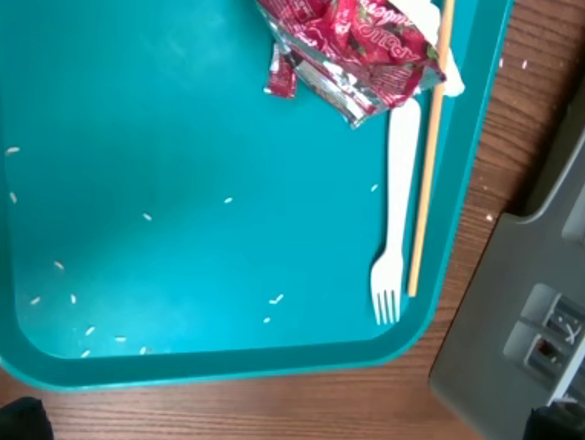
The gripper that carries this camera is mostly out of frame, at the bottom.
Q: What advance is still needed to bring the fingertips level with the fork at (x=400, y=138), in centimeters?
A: 25.1cm
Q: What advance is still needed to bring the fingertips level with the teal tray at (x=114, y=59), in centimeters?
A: 20.6cm
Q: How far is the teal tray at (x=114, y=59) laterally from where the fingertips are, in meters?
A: 0.091m left
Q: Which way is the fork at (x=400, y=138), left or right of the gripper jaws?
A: Right
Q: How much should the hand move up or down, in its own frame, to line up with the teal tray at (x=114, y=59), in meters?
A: 0.048m up
